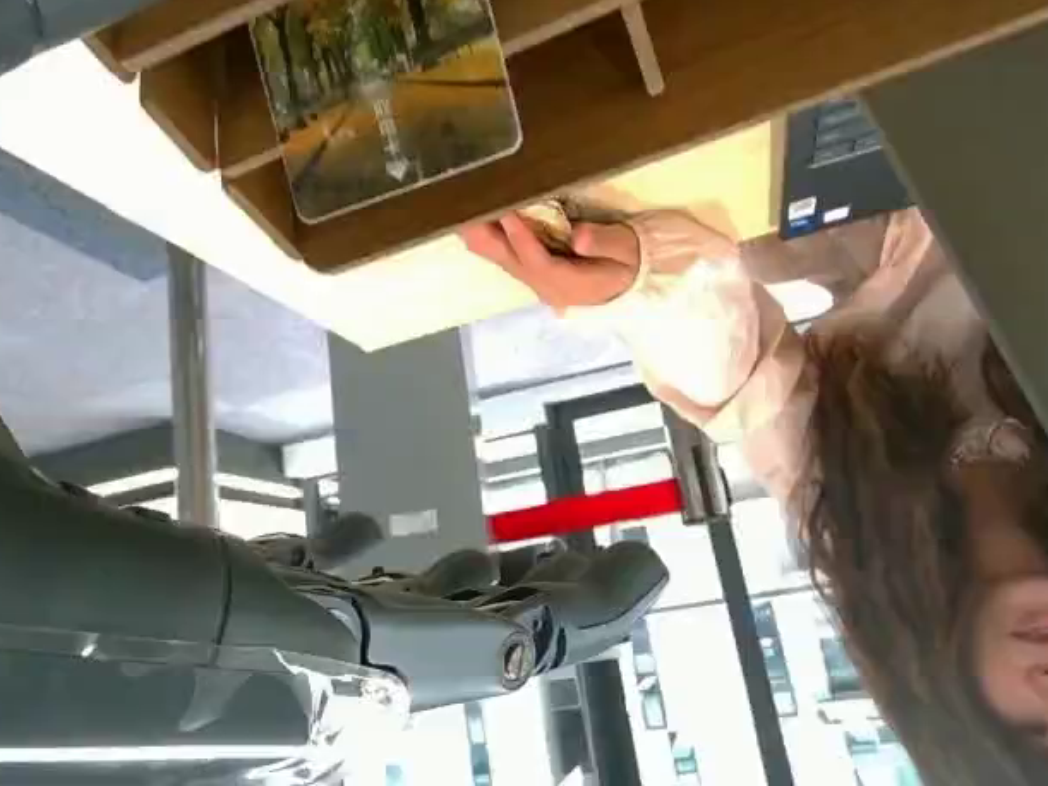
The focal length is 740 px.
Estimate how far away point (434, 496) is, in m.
1.011
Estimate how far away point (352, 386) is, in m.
1.092
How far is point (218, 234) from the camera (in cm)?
42.6
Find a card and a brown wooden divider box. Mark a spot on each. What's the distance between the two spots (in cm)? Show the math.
Card: pixel (386, 74), depth ≈ 15.4 cm
Brown wooden divider box: pixel (690, 66), depth ≈ 16.1 cm
Offset across the image ≈ 6.6 cm
Depth offset = 16.1 - 15.4 = 0.7 cm
Total distance = √(offset across the image² + depth offset²) = √(6.6² + 0.7²) = 6.6 cm
